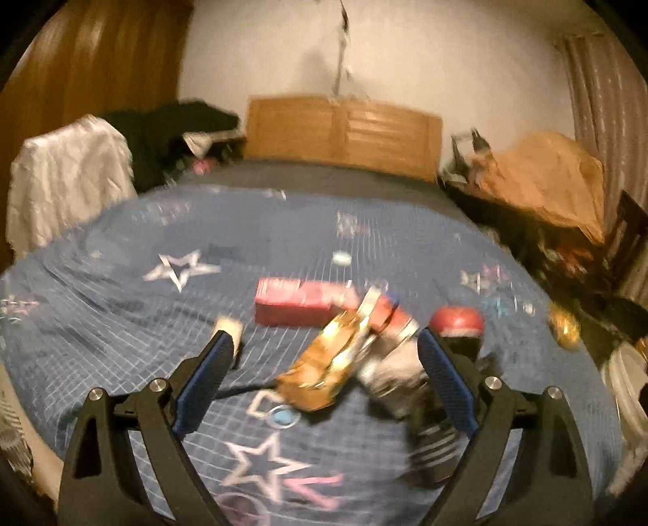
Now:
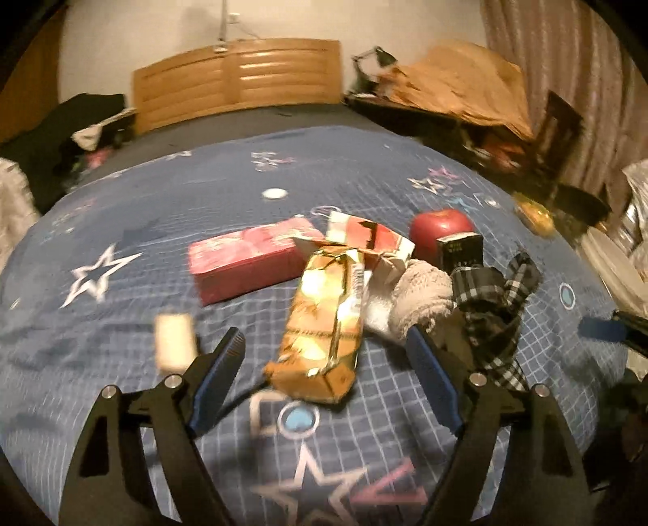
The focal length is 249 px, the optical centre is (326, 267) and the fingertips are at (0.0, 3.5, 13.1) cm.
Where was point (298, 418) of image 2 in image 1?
[282, 415]
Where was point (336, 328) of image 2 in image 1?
[330, 365]
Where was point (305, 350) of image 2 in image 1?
[305, 372]
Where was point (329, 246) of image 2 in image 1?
[351, 314]
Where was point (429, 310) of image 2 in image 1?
[395, 377]
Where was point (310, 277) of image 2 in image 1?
[330, 329]
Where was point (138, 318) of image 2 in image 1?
[205, 313]
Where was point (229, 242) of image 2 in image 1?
[289, 286]
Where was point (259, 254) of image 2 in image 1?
[307, 303]
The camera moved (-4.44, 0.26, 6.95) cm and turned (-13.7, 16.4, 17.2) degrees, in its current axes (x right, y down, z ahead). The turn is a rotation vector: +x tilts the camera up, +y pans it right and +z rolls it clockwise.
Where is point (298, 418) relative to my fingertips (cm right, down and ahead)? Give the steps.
Match in image 1: (282, 415)
Lens distortion: too large to triangulate
Estimated depth ≈ 14.2 cm
Right of the camera ≈ -1.9 cm
Down from the camera ≈ 10.0 cm
Offset = (right, down, depth) − fingertips = (-1.9, 10.0, 14.2) − (0.0, 3.5, 13.1) = (-1.9, 6.5, 1.1) cm
Between the fingers? no
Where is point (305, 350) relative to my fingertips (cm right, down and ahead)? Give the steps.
Match in image 1: (305, 372)
Lens distortion: small
Without the rotation = (305, 372) rotated by (13.7, -16.4, -17.2) degrees = (258, 323)
Parallax in x = 258 − 305 = -47 px
Pixels from centre = 258 − 326 = -68 px
Depth = (focal length × move right − pixels from centre × move ahead) ÷ parallax = (249 × (-4.44) − (-68) × 6.95) ÷ (-47) = (-1105.56 − (-472.6)) ÷ (-47) = -632.96 ÷ (-47) = 13.5 cm
Right of the camera ≈ -1.2 cm
Down from the camera ≈ 4.7 cm
Offset = (right, down, depth) − fingertips = (-1.2, 4.7, 13.5) − (0.0, 3.5, 13.1) = (-1.2, 1.2, 0.4) cm
Between the fingers? maybe
